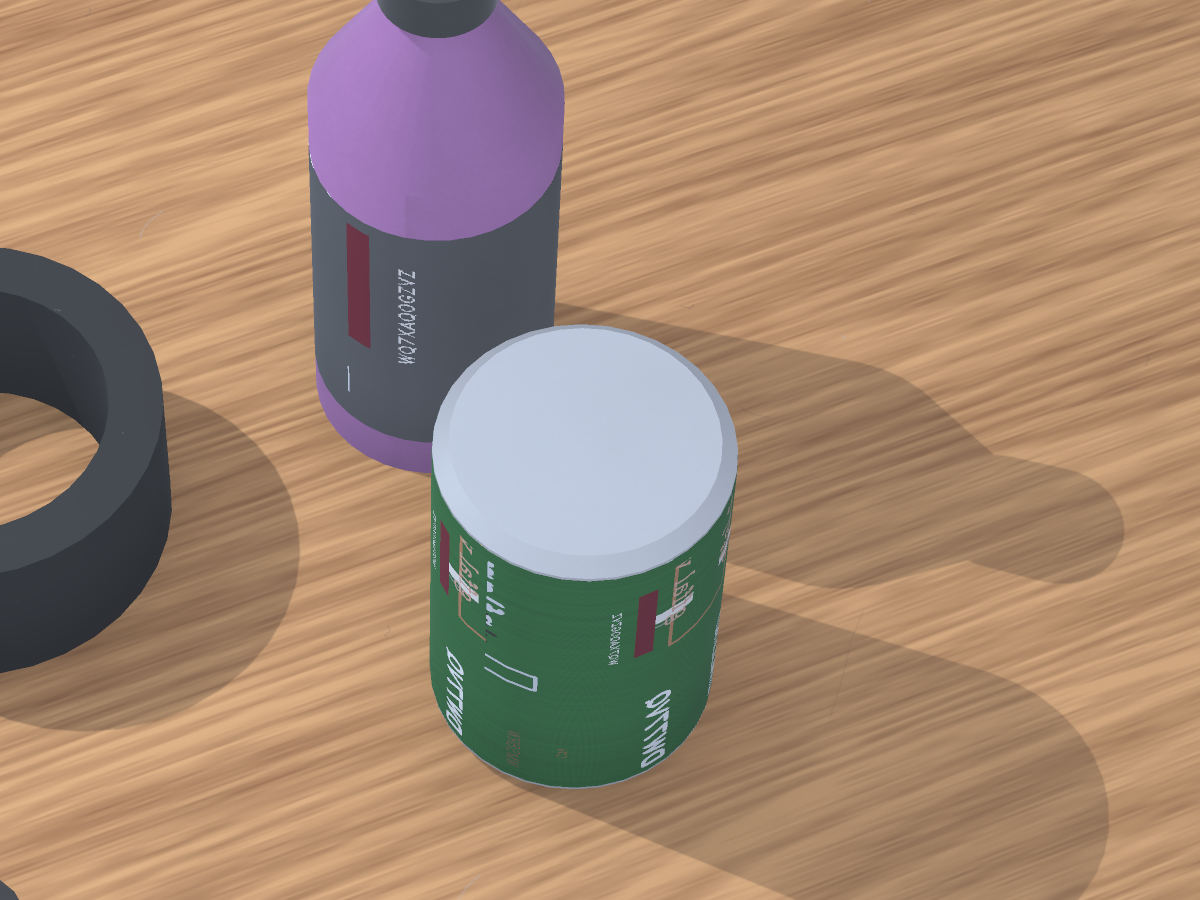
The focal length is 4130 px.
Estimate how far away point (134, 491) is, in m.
1.056
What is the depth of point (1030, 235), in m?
1.171
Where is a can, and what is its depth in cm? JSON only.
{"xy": [578, 553], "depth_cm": 97.6}
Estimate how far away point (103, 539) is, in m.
1.054
